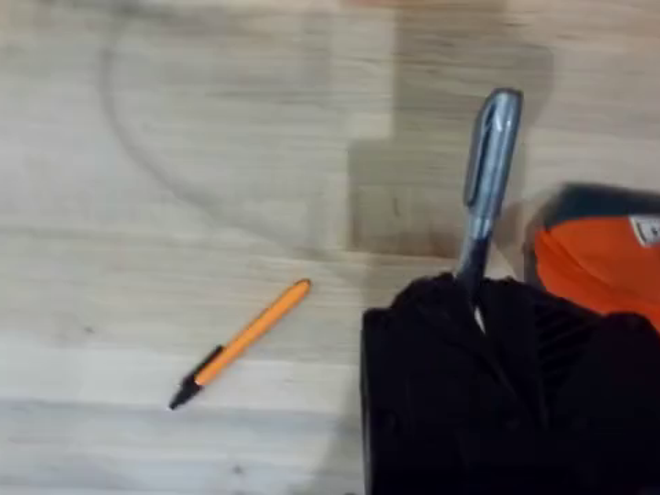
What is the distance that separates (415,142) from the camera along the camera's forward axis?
305 mm

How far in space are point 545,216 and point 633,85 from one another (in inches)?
3.57

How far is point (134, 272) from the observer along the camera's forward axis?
34.4 centimetres

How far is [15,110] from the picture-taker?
0.305 m

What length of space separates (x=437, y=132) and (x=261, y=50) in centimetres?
11.3

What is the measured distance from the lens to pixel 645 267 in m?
0.260

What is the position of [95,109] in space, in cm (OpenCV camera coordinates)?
(-13.8, -8.1, 30.3)

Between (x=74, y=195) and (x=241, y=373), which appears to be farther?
(x=241, y=373)

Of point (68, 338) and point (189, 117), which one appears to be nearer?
point (189, 117)

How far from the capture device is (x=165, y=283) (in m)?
0.347

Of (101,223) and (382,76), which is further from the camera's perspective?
(101,223)

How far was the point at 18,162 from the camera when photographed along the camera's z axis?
31.7cm

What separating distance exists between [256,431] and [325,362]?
0.277 feet

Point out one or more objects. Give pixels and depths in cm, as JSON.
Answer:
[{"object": "grey pen", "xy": [488, 173], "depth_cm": 18.6}]

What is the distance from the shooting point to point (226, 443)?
0.401m

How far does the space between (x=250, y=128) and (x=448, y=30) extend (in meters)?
0.127

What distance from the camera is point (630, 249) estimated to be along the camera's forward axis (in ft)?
0.886

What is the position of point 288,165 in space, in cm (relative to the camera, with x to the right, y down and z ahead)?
(-2.6, -5.1, 31.3)
